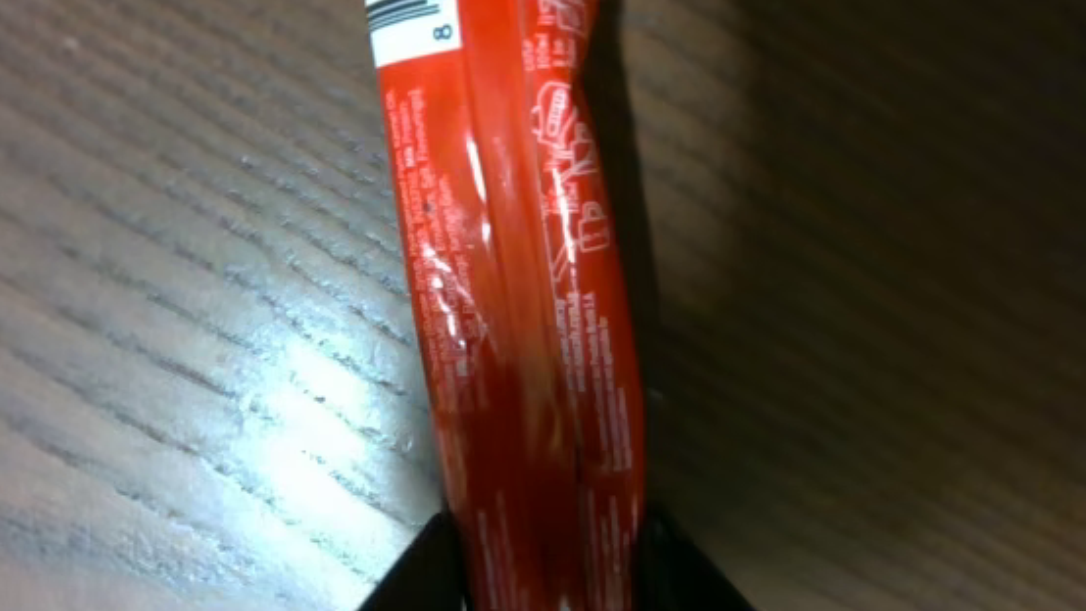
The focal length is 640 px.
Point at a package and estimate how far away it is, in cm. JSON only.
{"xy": [479, 40], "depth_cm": 7.5}
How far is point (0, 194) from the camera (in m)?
0.09
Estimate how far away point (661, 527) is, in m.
0.08
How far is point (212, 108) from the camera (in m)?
0.08
